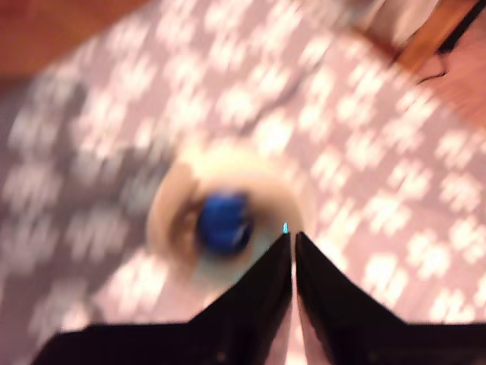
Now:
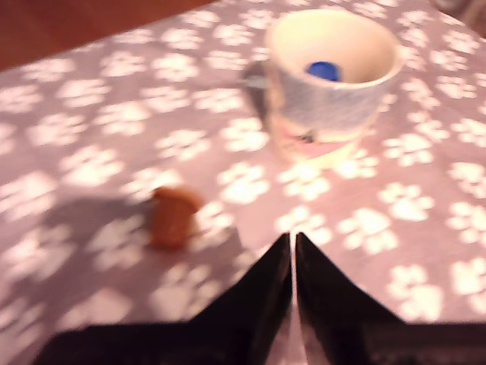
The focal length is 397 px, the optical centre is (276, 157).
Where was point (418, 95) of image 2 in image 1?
[326, 177]
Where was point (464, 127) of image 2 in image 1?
[373, 207]
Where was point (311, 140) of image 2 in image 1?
hidden
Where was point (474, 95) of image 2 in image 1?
[380, 161]
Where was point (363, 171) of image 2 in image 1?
hidden
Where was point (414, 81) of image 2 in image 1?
[321, 158]
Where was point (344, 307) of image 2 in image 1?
on the gripper
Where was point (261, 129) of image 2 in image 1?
[153, 269]
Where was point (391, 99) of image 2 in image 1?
[296, 189]
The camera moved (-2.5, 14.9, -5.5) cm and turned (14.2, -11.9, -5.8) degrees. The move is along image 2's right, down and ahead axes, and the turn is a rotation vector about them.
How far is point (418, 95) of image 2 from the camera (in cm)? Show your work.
Same point in image 1: (326, 177)
Lens distortion: small
Without the rotation = (326, 177) rotated by (-14.2, 11.9, 5.8) degrees = (410, 293)
Shift in y = 293 - 95 = 198 px
Pixels from centre = 293 - 157 = 136 px
Depth = (focal length * move down - pixels from centre * move ahead) / shift = (397 * 14.9 - 136 * (-5.5)) / 198 = (5915.3 - (-748)) / 198 = 6663.3 / 198 = 33.7 cm
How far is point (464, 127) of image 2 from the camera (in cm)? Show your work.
Same point in image 1: (373, 207)
Lens distortion: small
Without the rotation = (373, 207) rotated by (-14.2, 11.9, 5.8) degrees = (466, 337)
Shift in y = 337 - 127 = 210 px
Pixels from centre = 337 - 157 = 180 px
Depth = (focal length * move down - pixels from centre * move ahead) / shift = (397 * 14.9 - 180 * (-5.5)) / 210 = (5915.3 - (-990)) / 210 = 6905.3 / 210 = 32.9 cm
